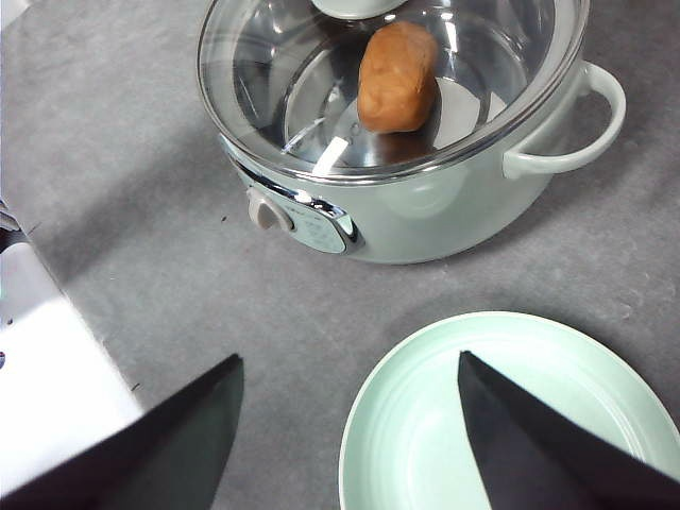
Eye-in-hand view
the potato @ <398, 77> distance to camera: 33 cm
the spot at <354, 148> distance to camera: 39 cm
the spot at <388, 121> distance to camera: 34 cm
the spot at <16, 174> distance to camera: 53 cm
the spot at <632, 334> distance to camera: 32 cm
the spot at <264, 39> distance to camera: 37 cm
